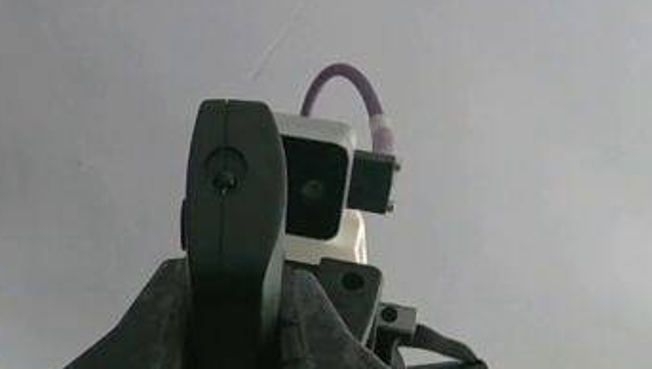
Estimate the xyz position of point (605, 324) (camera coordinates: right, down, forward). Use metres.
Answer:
(0.293, 0.148, 0.905)

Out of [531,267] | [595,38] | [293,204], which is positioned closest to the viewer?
[293,204]

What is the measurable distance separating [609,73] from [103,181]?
49.1cm

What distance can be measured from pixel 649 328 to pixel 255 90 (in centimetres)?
49.9

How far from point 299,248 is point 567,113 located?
56.1 cm

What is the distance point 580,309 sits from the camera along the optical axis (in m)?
0.893

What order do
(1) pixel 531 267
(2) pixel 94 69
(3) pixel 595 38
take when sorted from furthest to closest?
(1) pixel 531 267
(3) pixel 595 38
(2) pixel 94 69

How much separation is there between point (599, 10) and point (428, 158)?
0.678 feet

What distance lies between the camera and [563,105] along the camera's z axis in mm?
811

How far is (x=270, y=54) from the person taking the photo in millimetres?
751

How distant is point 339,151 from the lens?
0.309m

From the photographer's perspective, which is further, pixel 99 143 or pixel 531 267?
pixel 531 267

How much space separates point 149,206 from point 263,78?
165 mm

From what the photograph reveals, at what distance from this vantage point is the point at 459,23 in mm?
768

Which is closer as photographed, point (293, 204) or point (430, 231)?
point (293, 204)

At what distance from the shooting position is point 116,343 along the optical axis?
0.099 m

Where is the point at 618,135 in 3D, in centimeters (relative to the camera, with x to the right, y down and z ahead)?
(28.2, -4.8, 83.0)

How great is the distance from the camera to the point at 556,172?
0.835 metres

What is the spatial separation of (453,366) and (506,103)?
1.570 ft

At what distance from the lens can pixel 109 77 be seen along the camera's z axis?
73.1 cm

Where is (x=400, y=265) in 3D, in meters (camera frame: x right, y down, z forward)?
(0.072, 0.081, 0.843)

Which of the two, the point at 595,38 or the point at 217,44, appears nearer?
the point at 217,44

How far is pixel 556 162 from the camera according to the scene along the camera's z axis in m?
0.831
